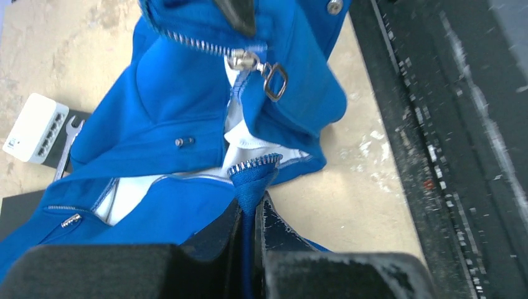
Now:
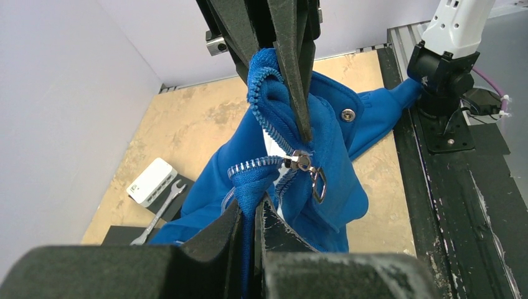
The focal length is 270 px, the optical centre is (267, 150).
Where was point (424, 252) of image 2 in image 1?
[393, 129]
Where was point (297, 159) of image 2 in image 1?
moved
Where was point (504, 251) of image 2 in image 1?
[488, 103]
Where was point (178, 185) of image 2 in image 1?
[74, 125]
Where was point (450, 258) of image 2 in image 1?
[425, 129]
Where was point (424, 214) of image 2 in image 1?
[390, 85]
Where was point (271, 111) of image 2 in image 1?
moved
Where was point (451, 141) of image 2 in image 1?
out of view
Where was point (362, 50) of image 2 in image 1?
out of view
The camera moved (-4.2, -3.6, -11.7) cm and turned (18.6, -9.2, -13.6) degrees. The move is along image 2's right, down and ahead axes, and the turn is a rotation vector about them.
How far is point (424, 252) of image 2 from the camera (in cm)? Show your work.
In image 1: (393, 129)
Lens distortion: small
Without the rotation = (393, 129) rotated by (-18.6, 9.2, 13.6) degrees = (449, 261)
Shift in x = 449 - 424 = 25 px
Pixels from centre = 449 - 267 = 182 px
Depth = (focal length × move right - pixels from centre × move ahead) / shift = (270 × (-4.2) - 182 × (-11.7)) / 25 = (-1134 - (-2129.4)) / 25 = 995.4 / 25 = 39.8 cm
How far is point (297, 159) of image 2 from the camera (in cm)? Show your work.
In image 1: it moved, so can't triangulate
Depth ≈ 13.9 cm
